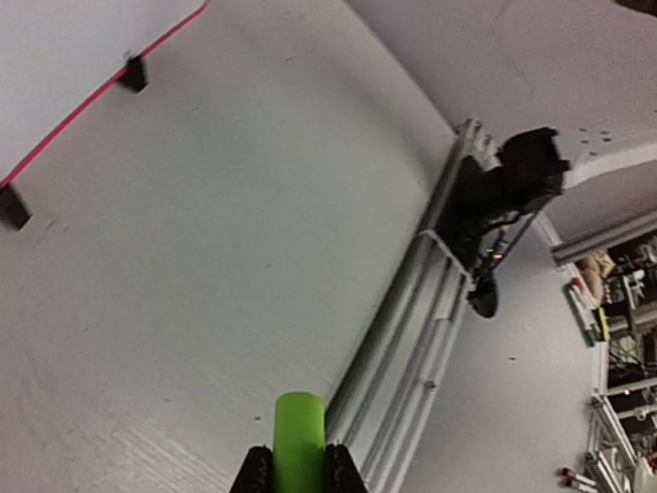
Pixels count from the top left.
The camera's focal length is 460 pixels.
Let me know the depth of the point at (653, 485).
about 70.6 centimetres
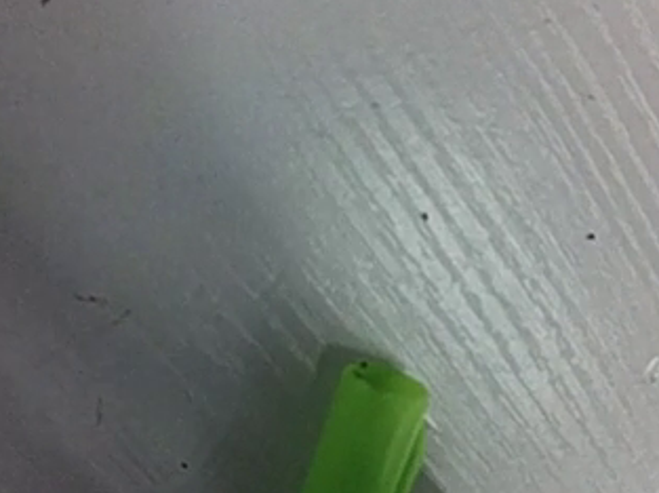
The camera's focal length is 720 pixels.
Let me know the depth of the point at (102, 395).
about 8.7 centimetres
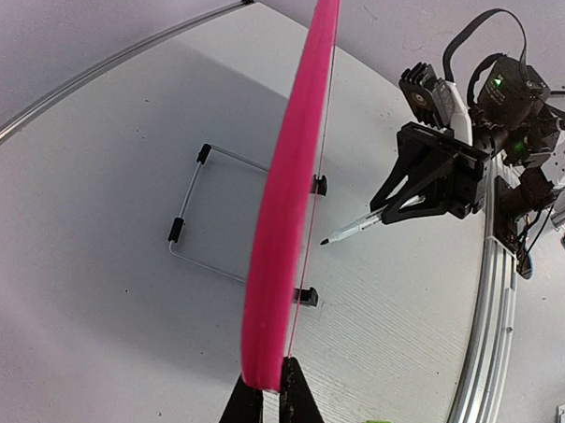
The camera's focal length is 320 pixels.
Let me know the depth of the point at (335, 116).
about 53.6 centimetres
